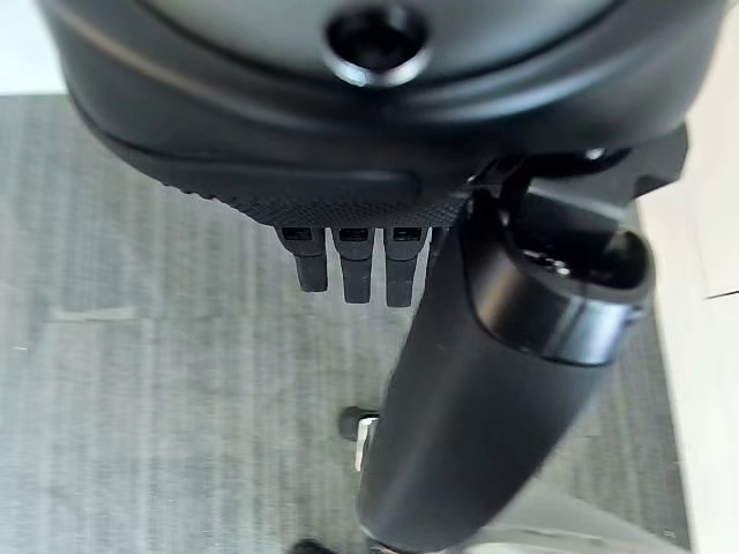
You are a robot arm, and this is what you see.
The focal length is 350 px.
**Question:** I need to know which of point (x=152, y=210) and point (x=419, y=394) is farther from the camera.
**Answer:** Point (x=152, y=210).

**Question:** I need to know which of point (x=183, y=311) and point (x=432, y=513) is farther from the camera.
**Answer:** Point (x=183, y=311).

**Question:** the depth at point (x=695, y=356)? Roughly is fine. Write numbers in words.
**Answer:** Twenty-one inches.

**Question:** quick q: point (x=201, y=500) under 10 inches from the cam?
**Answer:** No.

